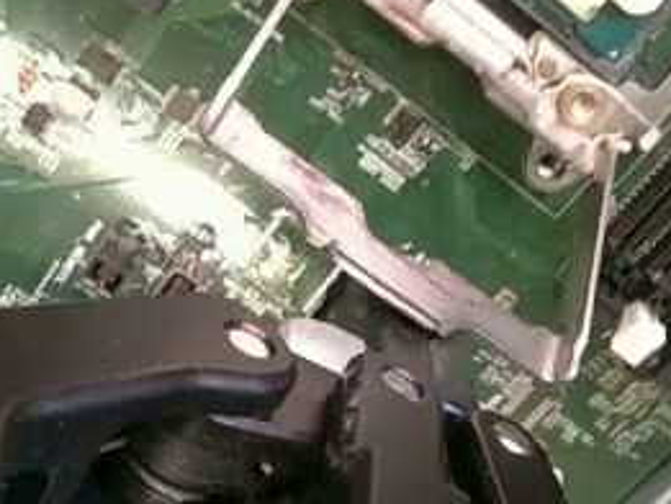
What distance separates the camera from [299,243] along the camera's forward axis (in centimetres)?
19.9

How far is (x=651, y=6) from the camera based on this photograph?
0.572 feet

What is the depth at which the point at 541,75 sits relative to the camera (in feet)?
0.599

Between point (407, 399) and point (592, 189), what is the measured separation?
0.089 m

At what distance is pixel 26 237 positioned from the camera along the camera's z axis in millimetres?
201

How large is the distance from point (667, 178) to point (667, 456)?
0.206ft

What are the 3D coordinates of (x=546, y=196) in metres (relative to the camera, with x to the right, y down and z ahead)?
(0.039, -0.010, 0.195)

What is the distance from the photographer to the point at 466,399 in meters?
0.136

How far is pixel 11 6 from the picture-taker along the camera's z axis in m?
0.185

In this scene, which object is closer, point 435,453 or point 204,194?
point 435,453

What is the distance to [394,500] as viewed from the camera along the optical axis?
0.306ft

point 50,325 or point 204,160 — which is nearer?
point 50,325

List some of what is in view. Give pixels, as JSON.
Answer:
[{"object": "cover", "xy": [397, 263]}]

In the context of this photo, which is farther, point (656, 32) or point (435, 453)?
point (656, 32)

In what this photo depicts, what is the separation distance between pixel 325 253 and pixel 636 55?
0.066m

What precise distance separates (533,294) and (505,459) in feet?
0.267

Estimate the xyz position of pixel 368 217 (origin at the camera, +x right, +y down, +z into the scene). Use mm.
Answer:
(6, -6, 197)

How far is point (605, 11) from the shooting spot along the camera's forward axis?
0.176 meters
